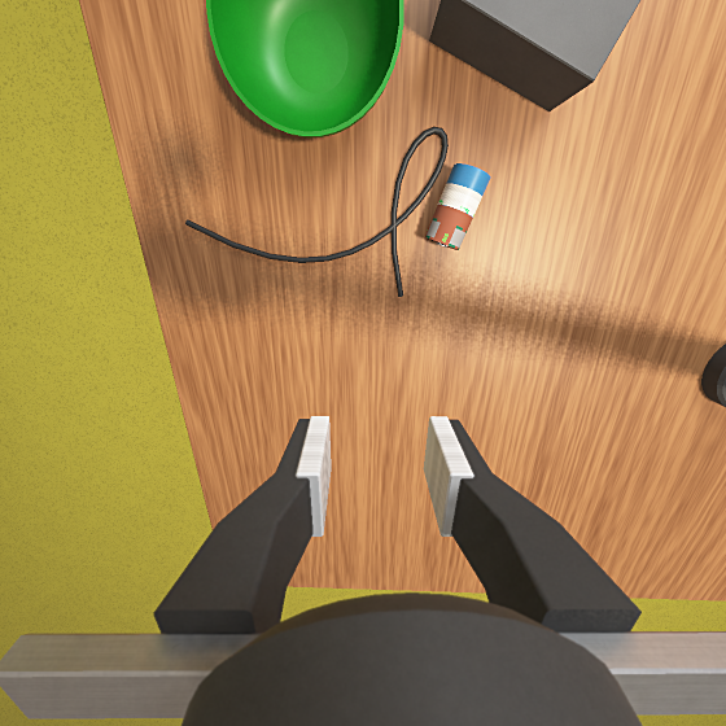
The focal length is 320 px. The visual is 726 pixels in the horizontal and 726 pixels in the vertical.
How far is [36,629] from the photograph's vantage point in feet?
5.685

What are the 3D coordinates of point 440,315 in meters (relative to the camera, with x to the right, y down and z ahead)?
(0.081, -0.049, 0.332)

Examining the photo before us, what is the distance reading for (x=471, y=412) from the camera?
37.5 cm

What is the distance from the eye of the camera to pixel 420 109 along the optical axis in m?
0.266

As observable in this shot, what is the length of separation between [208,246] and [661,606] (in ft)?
7.646

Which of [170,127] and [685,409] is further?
[685,409]

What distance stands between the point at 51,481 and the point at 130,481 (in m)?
0.338

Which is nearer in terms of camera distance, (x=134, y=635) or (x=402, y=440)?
(x=134, y=635)

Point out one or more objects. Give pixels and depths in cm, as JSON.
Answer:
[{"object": "battery", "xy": [458, 205], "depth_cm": 26.3}, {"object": "box", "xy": [533, 42], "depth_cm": 20.3}, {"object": "bowl", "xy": [307, 58], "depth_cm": 25.2}]

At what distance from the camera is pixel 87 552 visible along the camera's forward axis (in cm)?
148.0

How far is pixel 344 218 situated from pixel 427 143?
0.094 meters

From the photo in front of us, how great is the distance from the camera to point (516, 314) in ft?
1.079

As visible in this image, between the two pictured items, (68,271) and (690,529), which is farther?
(68,271)

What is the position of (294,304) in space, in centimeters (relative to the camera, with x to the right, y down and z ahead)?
(-7.1, -6.2, 33.2)

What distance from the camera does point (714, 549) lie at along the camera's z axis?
17.61 inches

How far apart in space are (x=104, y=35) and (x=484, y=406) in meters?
0.483

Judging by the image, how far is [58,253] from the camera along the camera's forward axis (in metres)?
0.962

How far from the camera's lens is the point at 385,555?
473mm
